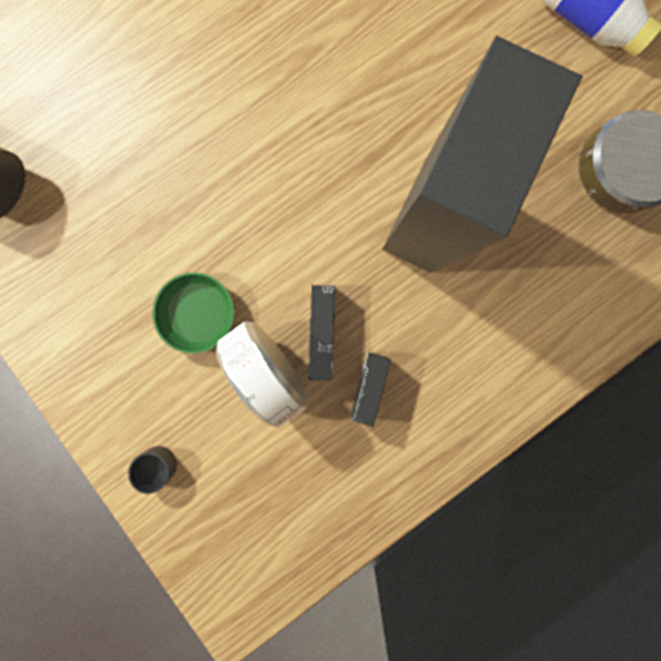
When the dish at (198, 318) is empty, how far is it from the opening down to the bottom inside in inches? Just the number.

0.6

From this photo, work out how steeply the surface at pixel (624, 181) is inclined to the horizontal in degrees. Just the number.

0

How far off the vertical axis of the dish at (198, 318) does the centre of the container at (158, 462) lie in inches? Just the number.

5.5

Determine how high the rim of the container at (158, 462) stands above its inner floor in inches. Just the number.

0.8

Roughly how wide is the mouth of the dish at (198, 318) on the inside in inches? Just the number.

2.6

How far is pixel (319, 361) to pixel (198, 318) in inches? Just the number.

4.7

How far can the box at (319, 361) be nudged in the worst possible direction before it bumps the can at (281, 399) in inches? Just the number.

0.3

